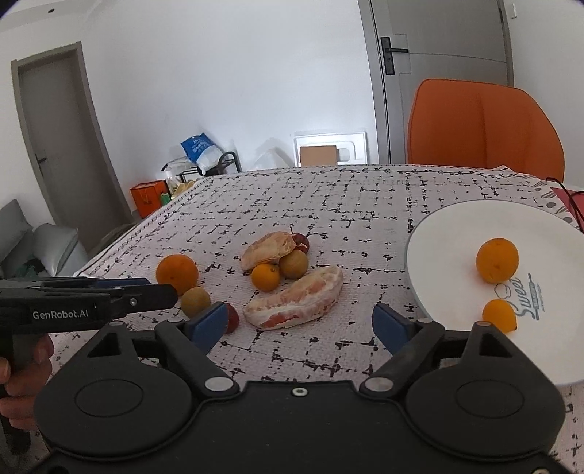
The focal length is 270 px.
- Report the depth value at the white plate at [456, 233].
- about 22.0 cm
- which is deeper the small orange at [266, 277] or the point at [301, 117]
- the point at [301, 117]
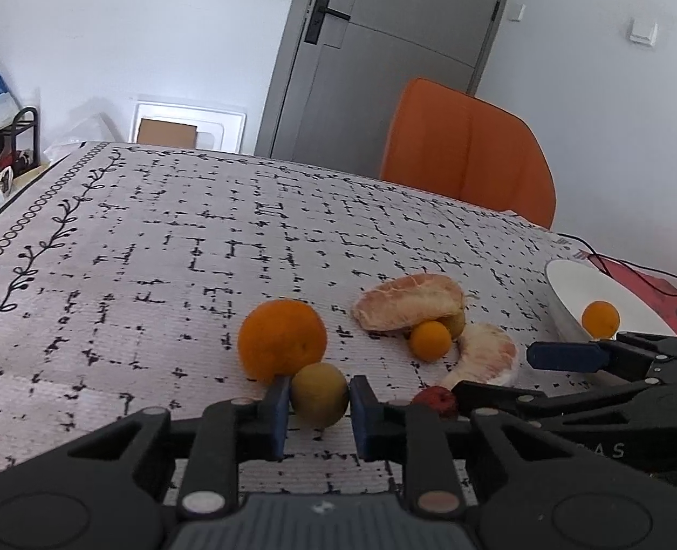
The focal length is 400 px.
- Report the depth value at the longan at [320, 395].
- about 13.9 cm
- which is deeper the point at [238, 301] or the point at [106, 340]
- the point at [238, 301]
